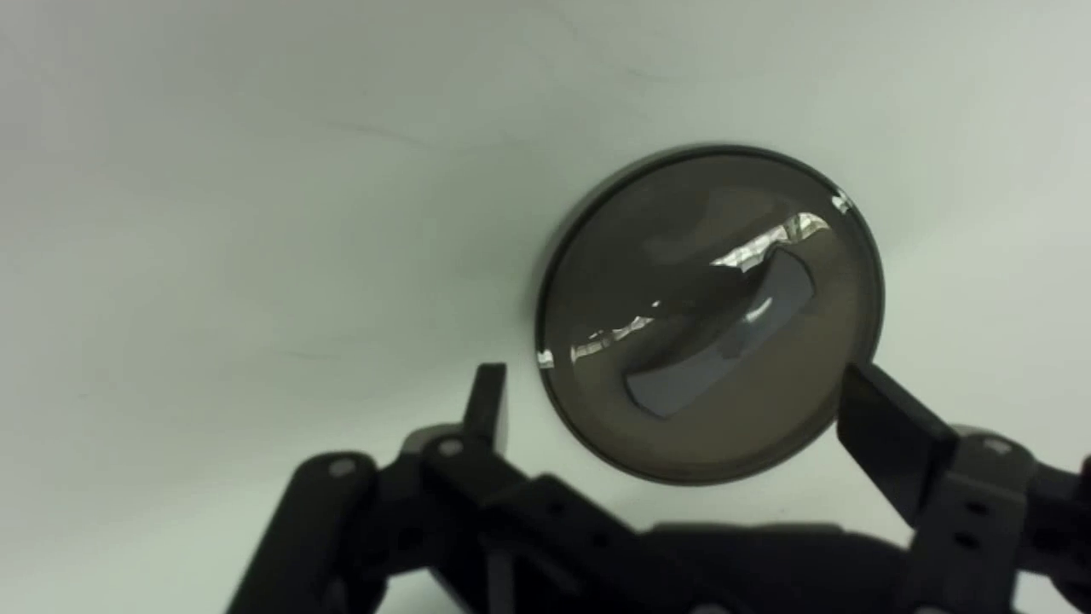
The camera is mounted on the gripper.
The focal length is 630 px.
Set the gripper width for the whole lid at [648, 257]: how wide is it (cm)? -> About 11.7 cm across.
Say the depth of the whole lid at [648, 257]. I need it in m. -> 0.198 m.
